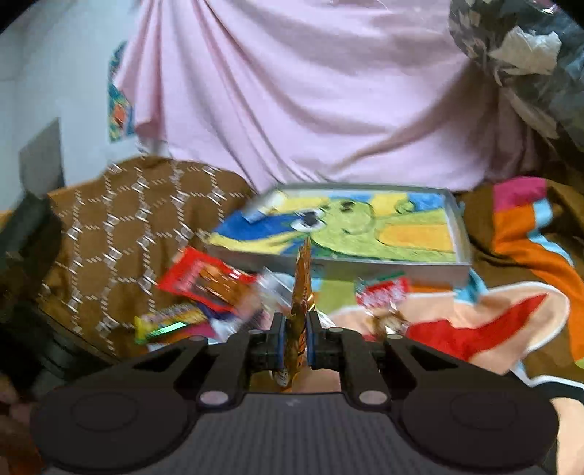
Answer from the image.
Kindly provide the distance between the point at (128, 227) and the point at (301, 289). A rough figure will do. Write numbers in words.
forty-one centimetres
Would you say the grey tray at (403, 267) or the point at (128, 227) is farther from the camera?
the point at (128, 227)
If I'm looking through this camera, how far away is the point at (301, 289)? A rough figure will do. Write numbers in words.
thirteen centimetres
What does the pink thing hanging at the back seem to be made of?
It seems to be made of fabric.
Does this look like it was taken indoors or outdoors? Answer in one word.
Indoors
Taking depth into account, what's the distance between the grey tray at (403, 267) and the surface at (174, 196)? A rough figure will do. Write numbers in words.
thirty-nine centimetres
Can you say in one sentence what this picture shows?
A black gripper points towards some colourful packets and a grey tray, with patterned and pink cloths around them.
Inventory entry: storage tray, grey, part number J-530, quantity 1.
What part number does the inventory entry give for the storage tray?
The part number is J-530.
